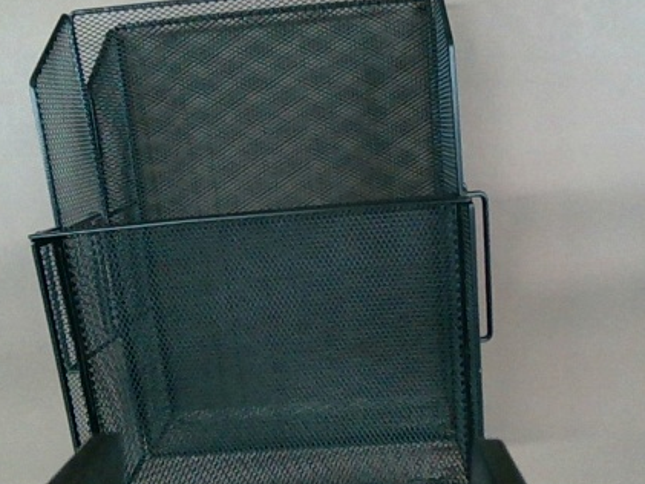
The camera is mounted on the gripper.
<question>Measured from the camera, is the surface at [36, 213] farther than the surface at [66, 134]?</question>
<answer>yes</answer>
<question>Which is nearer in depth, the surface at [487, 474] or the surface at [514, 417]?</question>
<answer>That's the surface at [487, 474].</answer>
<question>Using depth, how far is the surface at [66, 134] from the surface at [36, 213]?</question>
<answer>Straight line: 14.9cm.</answer>
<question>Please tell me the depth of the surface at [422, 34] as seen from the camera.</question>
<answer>I'd estimate 44.2cm.</answer>
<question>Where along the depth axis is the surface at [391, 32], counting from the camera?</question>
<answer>44.3cm.</answer>
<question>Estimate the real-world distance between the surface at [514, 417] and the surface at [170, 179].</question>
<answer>Around 34.8cm.</answer>
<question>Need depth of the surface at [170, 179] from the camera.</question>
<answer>Around 47.9cm.</answer>
